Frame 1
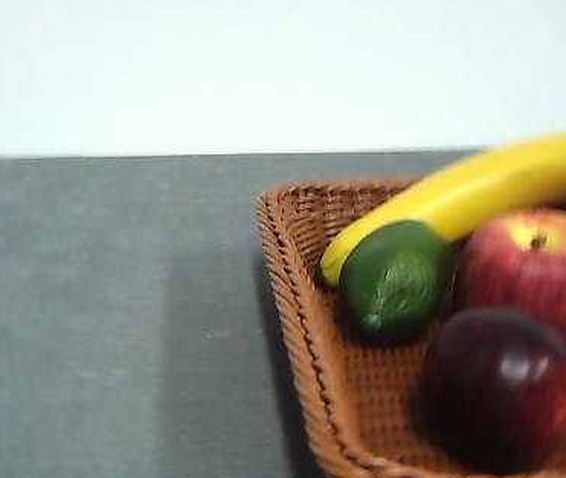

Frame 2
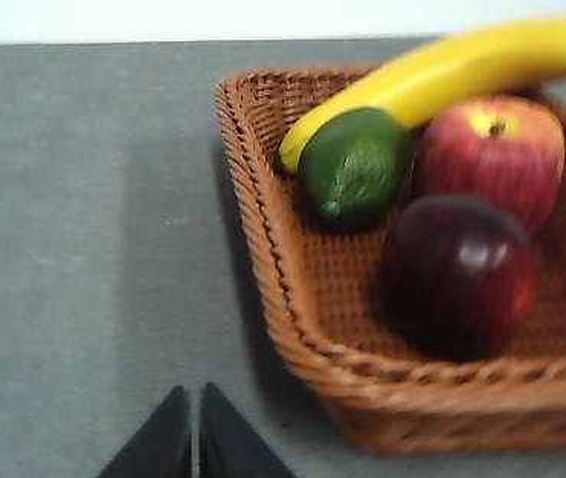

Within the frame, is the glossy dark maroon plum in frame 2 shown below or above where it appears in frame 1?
Above
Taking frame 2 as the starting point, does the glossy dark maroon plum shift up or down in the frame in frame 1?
Down
